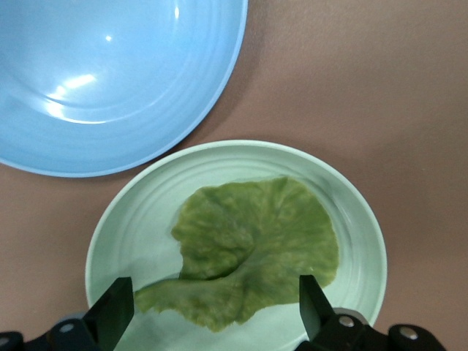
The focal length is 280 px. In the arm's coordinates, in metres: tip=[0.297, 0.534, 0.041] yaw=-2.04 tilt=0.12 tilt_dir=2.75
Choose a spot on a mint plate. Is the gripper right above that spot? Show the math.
Mint plate: pixel (140, 220)
Where the gripper would land: (219, 253)
Offset right in the image: about -0.053 m
Offset up in the image: about 0.025 m
Image right, in the arm's axes = (cos(yaw), sin(yaw)) = (cos(-2.04), sin(-2.04)) = (-0.452, -0.892)
Image up, in the arm's axes = (-sin(yaw), cos(yaw)) = (0.892, -0.452)
Move = offset right * image right + offset up * image up = -0.053 * (-0.452, -0.892) + 0.025 * (0.892, -0.452) = (0.046, 0.036) m
New position = tip + move = (0.297, 0.534) + (0.046, 0.036) = (0.343, 0.570) m
Length of the move = sqrt(0.046^2 + 0.036^2) = 0.058 m
Lined up (within 0.02 m)? 0.058 >= 0.02, so no
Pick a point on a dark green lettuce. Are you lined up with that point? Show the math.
Dark green lettuce: pixel (256, 240)
Where the gripper would land: (219, 253)
Offset right in the image: about 0.025 m
Offset up in the image: about 0.010 m
Image right, in the arm's axes = (cos(yaw), sin(yaw)) = (cos(-2.04), sin(-2.04)) = (-0.452, -0.892)
Image up, in the arm's axes = (-sin(yaw), cos(yaw)) = (0.892, -0.452)
Move = offset right * image right + offset up * image up = 0.025 * (-0.452, -0.892) + 0.010 * (0.892, -0.452) = (-0.002, -0.027) m
New position = tip + move = (0.297, 0.534) + (-0.002, -0.027) = (0.295, 0.507) m
Length of the move = sqrt((-0.002)^2 + (-0.027)^2) = 0.027 m
Lined up (within 0.02 m)? 0.027 >= 0.02, so no
